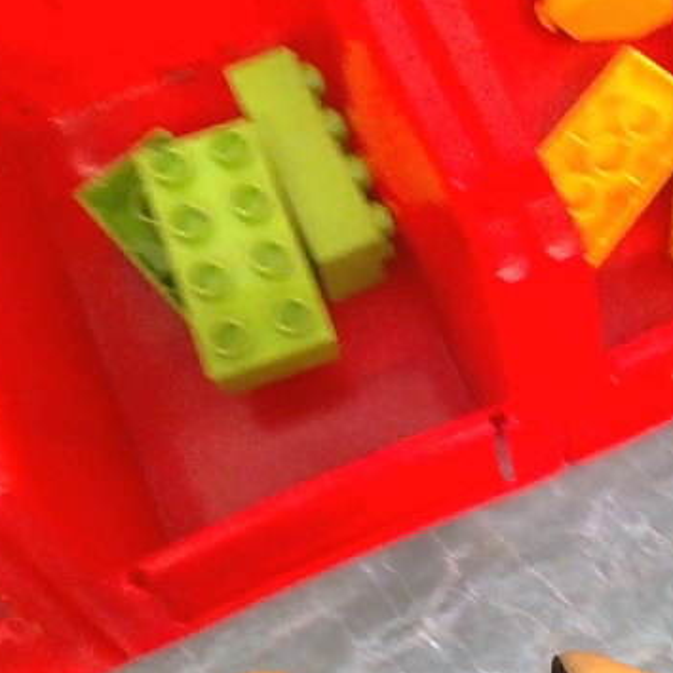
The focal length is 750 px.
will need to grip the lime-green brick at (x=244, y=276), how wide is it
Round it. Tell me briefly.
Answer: The estimated width of the lime-green brick at (x=244, y=276) is 3 cm.
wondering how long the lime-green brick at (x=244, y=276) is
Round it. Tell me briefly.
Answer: The real-world length of the lime-green brick at (x=244, y=276) comes to approximately 7 cm.
